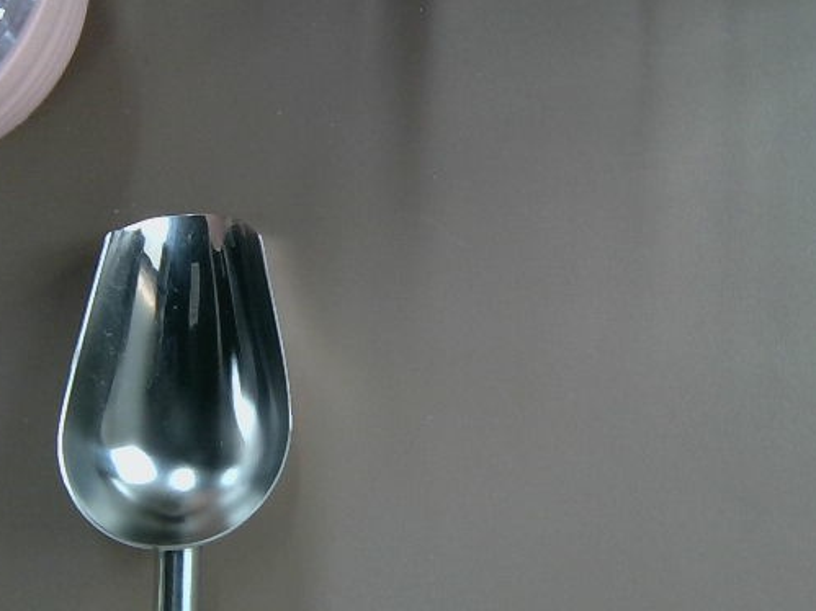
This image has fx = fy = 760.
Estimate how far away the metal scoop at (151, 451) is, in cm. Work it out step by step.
Physical size ≈ 9.5 cm
Endpoints: (59, 432), (276, 478)
Size in pixels = √((276 − 59)² + (478 − 432)²) = 222 px
Depth = focal length × physical size / size in pixels = 760 × 9.5 / 222 = 32.5 cm
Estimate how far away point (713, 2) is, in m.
0.37
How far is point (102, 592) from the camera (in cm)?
35.5
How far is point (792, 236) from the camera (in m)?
0.37
